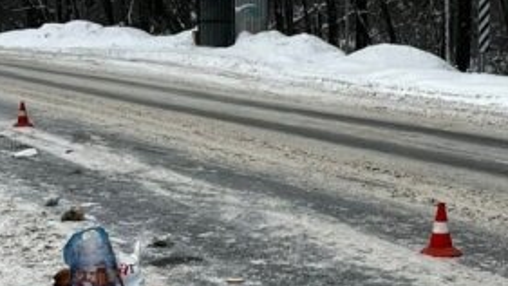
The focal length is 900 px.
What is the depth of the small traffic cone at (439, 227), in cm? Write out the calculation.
Edges: (441, 202), (441, 258)
True size ≈ 35.7 cm
Apparent size = 258 − 202 = 56 px
Depth = focal length × true size / apparent size = 900 × 35.7 / 56 = 573.8 cm
